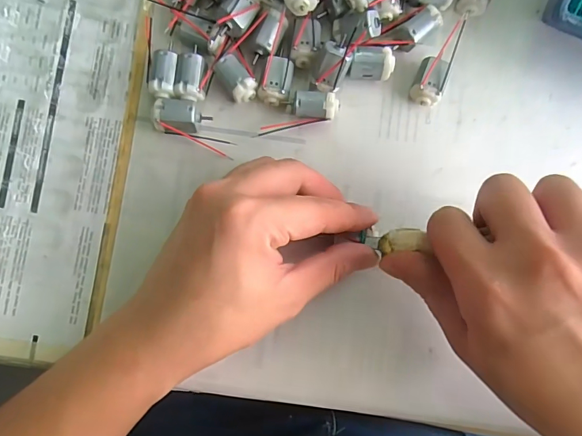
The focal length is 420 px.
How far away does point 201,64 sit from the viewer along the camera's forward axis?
25.4cm

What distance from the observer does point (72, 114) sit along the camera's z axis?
10.43 inches

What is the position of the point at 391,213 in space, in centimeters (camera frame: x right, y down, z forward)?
(6.3, -0.3, 26.1)

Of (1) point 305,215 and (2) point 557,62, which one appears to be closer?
(1) point 305,215

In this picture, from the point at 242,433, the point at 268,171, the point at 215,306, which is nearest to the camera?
the point at 215,306

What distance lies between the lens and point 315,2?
0.244 metres

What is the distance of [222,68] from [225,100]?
0.021m

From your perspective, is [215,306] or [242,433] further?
[242,433]

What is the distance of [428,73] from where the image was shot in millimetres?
256

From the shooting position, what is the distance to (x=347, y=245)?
0.234 meters

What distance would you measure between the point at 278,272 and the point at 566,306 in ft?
0.405

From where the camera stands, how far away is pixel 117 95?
26.8 cm

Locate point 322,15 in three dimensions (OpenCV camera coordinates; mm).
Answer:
(20, -128, 265)

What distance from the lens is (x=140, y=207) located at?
0.860 ft

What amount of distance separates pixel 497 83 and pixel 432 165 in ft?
0.230

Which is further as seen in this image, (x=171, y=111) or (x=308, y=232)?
(x=171, y=111)

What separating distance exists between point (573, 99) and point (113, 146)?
29.8cm

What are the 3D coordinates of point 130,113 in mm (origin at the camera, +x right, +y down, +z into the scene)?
(-101, -66, 266)

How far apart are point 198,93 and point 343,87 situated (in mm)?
92

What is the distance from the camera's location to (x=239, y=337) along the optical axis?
0.661ft

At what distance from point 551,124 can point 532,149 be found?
0.022m

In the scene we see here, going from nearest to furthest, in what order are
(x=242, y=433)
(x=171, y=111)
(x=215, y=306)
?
1. (x=215, y=306)
2. (x=171, y=111)
3. (x=242, y=433)

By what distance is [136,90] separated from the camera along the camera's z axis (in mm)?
267
